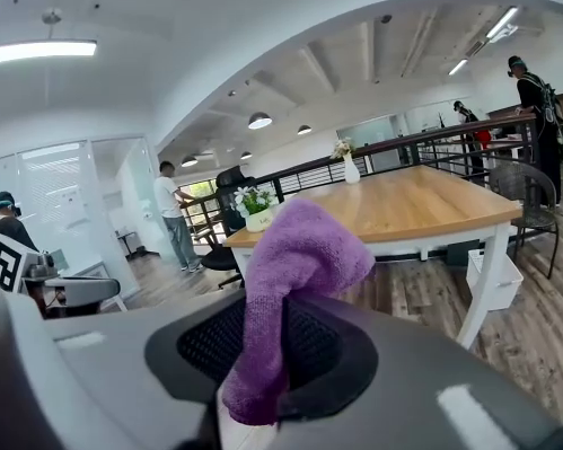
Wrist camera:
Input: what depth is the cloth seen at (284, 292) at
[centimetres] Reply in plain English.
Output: About 10.1 cm.
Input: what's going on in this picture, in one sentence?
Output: a gripper is holding a purple cloth near a wooden-topped table with flowers on it, in a bright open room with a few people standing around in the background.
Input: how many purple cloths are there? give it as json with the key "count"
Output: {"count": 1}
